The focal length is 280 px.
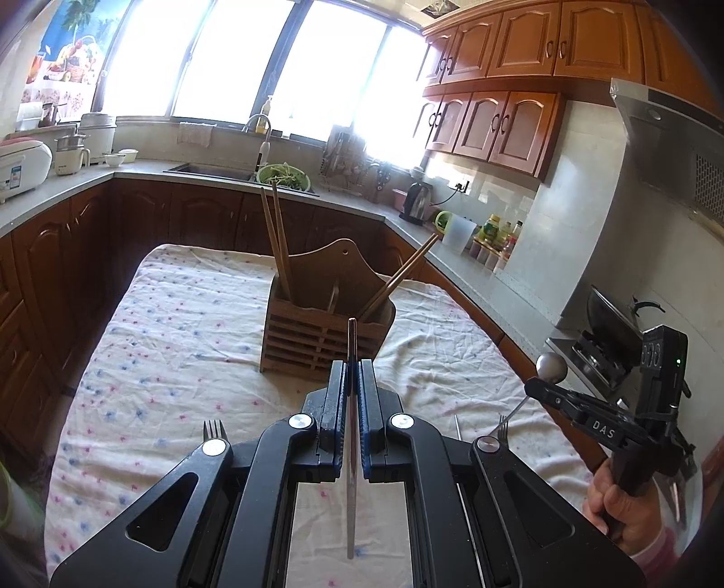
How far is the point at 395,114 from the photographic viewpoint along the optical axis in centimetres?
177.9

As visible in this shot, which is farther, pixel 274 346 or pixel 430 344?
pixel 430 344

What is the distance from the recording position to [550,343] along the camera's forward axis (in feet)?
2.004

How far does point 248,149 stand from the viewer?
1.493 meters

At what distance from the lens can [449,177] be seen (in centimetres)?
177.0

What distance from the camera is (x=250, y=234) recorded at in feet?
4.199

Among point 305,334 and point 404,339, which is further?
point 404,339

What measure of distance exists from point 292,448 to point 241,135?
6.060 feet

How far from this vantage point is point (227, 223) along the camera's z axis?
3.993ft

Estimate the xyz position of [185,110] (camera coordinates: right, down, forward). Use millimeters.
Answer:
(-1139, -1302, 1379)

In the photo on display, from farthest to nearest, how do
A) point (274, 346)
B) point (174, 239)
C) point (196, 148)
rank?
point (196, 148)
point (174, 239)
point (274, 346)

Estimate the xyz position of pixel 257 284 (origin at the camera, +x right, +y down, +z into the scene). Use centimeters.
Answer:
(-18.2, -2.5, 54.3)

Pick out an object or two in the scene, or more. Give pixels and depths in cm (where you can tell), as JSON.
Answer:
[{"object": "thin metal chopstick", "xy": [350, 452]}, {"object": "clothed table", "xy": [180, 343], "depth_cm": 34.1}]

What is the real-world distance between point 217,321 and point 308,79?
1.901 meters

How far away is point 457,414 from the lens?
1.286 feet

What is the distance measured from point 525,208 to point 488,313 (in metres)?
0.806

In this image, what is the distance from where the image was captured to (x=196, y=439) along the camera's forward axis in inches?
9.29
